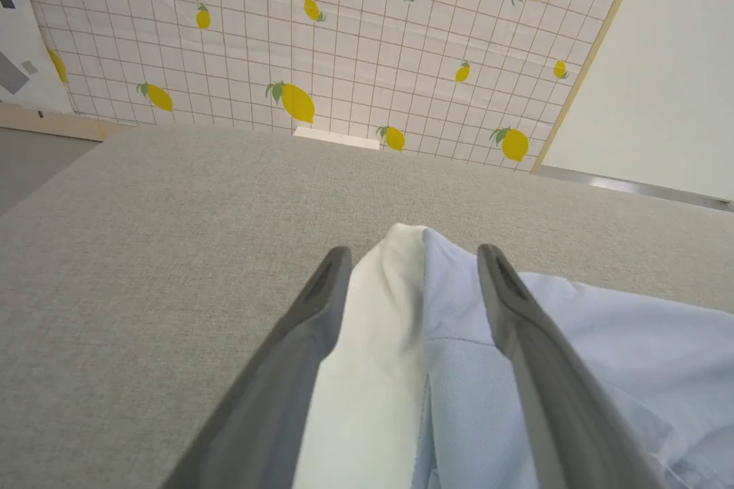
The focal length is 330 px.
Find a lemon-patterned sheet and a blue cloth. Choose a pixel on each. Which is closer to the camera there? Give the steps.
Lemon-patterned sheet: pixel (440, 77), depth ≈ 81.2 cm
Blue cloth: pixel (718, 379), depth ≈ 20.5 cm
Comparison: 20.5 < 81.2
Answer: blue cloth
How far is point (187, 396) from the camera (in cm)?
15.7
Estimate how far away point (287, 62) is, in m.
0.78
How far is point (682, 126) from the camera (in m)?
1.09
